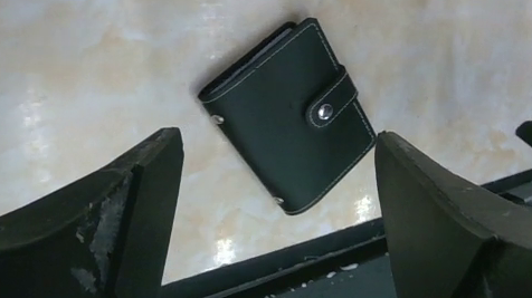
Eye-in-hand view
The distance from the fingertips to the card holder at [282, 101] is thirteen centimetres.
